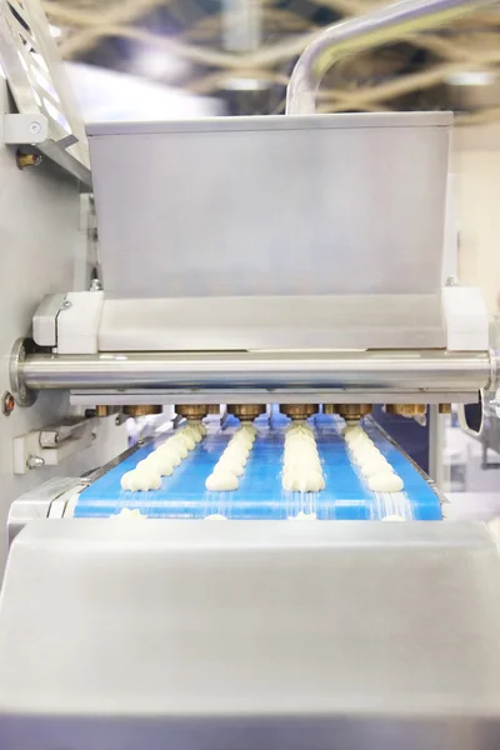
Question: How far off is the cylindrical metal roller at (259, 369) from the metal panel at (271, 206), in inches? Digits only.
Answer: 9.7

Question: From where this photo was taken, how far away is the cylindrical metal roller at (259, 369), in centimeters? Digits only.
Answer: 130.7

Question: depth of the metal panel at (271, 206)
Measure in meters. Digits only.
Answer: 1.344

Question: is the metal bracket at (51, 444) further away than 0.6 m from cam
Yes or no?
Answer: yes

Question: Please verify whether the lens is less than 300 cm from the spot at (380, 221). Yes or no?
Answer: yes

